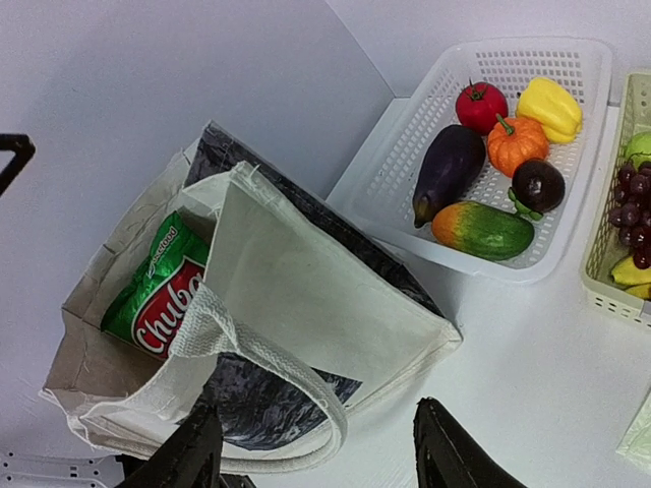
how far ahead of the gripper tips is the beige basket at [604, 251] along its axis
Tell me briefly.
7.0 inches along the approach axis.

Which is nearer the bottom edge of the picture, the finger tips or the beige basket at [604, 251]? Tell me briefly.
The finger tips are closer to the bottom edge than the beige basket at [604, 251].

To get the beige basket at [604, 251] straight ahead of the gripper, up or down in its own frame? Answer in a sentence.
In the gripper's own frame, pointing straight at the beige basket at [604, 251] requires the gripper to move down.

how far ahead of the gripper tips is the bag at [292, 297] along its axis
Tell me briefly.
4.7 inches along the approach axis.

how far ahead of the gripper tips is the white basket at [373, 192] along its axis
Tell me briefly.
14.0 inches along the approach axis.

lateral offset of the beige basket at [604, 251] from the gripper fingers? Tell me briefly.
Around 11.5 inches right.

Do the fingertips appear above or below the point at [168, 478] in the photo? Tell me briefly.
In the photo, the fingertips are above the point at [168, 478].

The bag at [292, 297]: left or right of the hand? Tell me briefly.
Easy: left.

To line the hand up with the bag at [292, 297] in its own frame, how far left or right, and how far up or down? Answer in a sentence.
The alignment correction needed for the bag at [292, 297] in the gripper's frame is 0.6 inches left and 1.5 inches down.

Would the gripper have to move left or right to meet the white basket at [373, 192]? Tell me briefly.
Going by the photo, right.

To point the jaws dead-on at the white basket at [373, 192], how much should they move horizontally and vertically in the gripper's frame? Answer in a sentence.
It's 2.9 inches right and 1.8 inches down in the gripper's frame.

